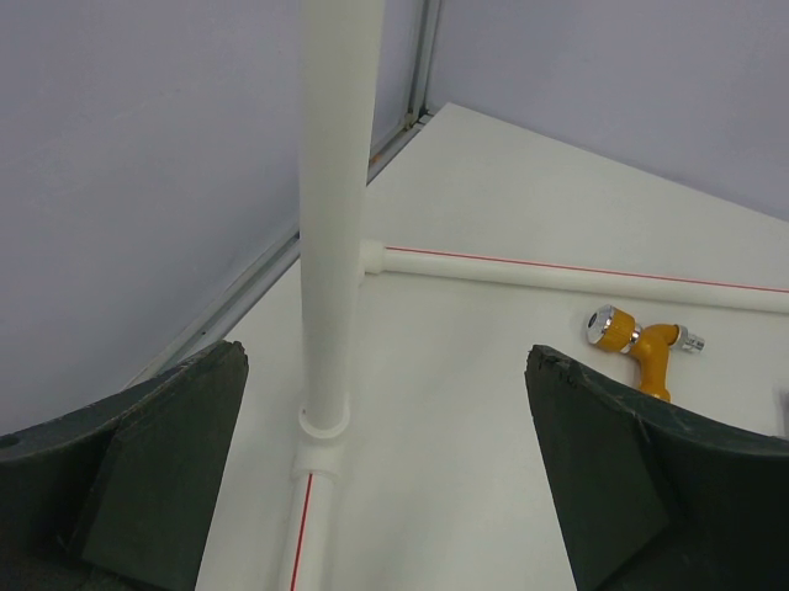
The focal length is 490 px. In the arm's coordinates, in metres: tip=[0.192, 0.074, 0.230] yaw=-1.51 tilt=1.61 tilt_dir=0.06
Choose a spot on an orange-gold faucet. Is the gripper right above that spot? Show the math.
Orange-gold faucet: at (614, 331)
Going straight down, the gripper lands at: (351, 550)
Offset right in the image ≈ 0.218 m
Offset up in the image ≈ 0.170 m
Image right, in the arm's axes = (cos(yaw), sin(yaw)) = (cos(-1.51), sin(-1.51)) = (0.061, -0.998)
Image up, in the arm's axes = (-sin(yaw), cos(yaw)) = (0.998, 0.061)
Move = offset right × image right + offset up × image up = 0.218 × (0.061, -0.998) + 0.170 × (0.998, 0.061) = (0.183, -0.207) m
Target = tip + move = (0.192, 0.074) + (0.183, -0.207) = (0.375, -0.133) m
Distance to move = √(0.183² + (-0.207)²) = 0.276 m
Lined up (within 0.02 m)? 0.276 ≥ 0.02, so no
